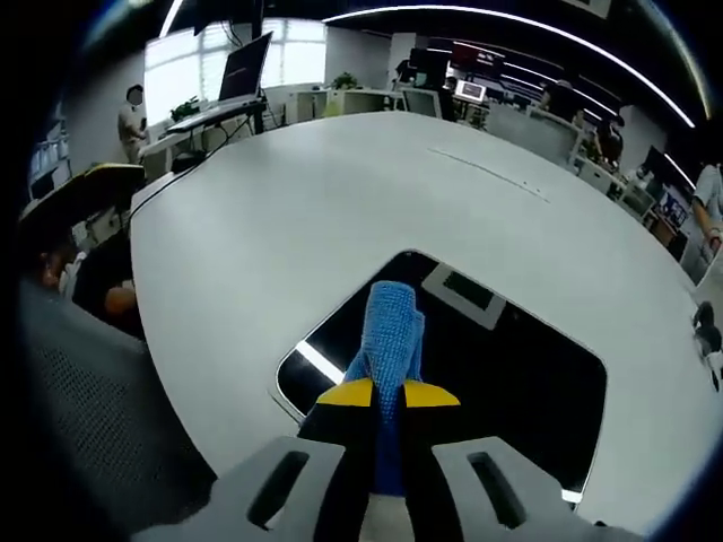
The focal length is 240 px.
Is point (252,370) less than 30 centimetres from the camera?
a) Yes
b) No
a)
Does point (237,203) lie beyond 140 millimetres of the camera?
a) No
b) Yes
b)
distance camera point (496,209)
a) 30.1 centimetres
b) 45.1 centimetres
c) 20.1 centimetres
a)
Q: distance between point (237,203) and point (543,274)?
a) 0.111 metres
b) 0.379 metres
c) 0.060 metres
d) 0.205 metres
b)
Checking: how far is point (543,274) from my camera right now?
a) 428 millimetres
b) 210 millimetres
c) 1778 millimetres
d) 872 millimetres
b)
